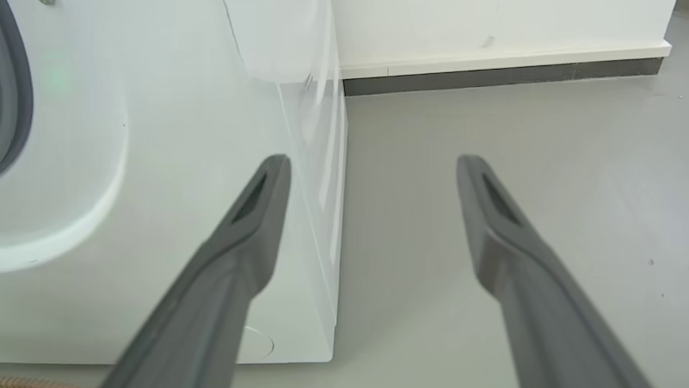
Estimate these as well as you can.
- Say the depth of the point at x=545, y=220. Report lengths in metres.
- 0.638 m
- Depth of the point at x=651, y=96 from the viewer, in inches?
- 31.7 in
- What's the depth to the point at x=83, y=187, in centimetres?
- 33.5 cm
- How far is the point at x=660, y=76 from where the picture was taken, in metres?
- 0.843 m
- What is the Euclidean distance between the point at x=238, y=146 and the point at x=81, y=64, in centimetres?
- 10.6 cm
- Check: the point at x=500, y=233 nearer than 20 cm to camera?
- Yes
